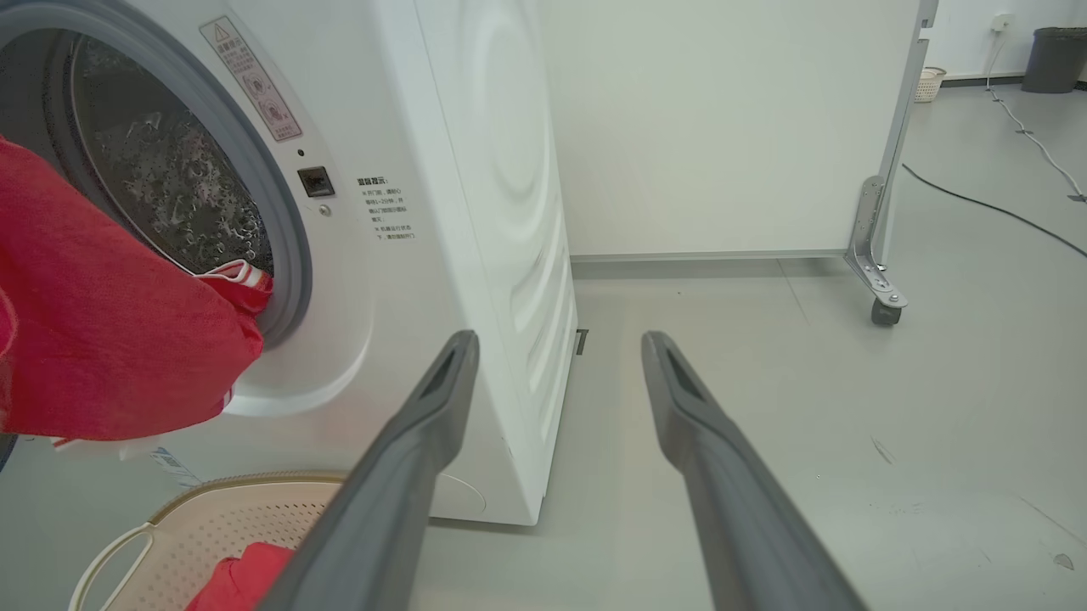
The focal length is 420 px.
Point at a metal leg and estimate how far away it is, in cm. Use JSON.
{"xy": [888, 304], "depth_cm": 72.1}
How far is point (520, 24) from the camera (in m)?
0.47
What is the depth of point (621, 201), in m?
0.88
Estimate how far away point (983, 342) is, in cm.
67.5
